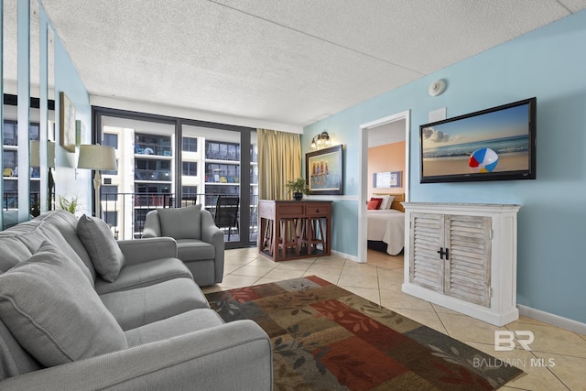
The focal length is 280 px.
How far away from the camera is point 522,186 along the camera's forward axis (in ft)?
7.61

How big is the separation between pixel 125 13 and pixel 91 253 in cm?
176

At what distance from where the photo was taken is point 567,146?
82.2 inches

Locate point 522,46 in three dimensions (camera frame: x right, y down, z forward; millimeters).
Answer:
(1917, -1248, 2338)

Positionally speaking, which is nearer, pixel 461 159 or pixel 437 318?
pixel 437 318

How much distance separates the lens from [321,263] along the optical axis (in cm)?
404

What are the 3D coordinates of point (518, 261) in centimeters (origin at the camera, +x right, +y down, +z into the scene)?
(189, 55, 235)

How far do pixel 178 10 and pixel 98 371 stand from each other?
2292 millimetres

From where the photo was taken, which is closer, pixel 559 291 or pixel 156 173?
pixel 559 291

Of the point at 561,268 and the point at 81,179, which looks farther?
the point at 81,179

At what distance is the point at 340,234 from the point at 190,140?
5.03 metres

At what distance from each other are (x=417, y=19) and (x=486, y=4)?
0.45 metres

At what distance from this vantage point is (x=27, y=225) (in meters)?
1.35

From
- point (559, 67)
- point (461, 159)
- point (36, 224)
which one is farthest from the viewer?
point (461, 159)

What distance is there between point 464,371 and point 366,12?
2.42m

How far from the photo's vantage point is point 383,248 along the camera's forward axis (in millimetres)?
4969

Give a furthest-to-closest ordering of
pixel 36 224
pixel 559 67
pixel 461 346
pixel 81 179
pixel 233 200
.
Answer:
pixel 233 200
pixel 81 179
pixel 559 67
pixel 461 346
pixel 36 224

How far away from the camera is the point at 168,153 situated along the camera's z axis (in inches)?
275

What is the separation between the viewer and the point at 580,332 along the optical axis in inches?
78.6

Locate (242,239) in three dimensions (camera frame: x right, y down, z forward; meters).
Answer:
(-0.92, 0.80, 5.09)

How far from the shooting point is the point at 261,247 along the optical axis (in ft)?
15.4

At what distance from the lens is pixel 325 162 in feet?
15.7

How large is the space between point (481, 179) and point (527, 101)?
27.1 inches
